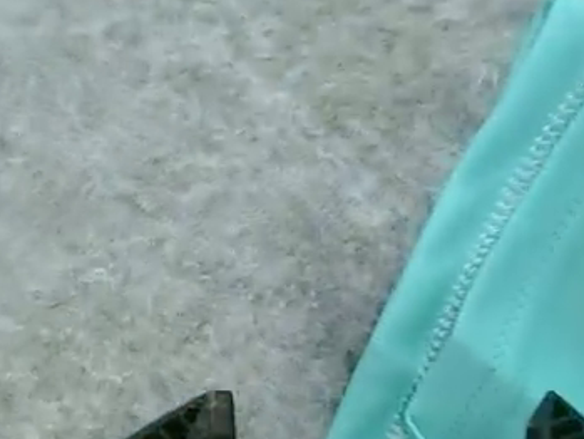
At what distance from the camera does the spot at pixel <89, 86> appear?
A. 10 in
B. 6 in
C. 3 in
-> B. 6 in
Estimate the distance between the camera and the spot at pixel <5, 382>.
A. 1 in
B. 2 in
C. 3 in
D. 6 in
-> D. 6 in
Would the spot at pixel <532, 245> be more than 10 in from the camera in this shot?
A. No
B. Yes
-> A. No
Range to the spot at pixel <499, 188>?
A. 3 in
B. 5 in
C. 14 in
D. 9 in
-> B. 5 in
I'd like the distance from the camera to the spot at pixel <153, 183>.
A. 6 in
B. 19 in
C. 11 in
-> A. 6 in
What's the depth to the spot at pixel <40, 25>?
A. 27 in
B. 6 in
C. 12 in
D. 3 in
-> B. 6 in
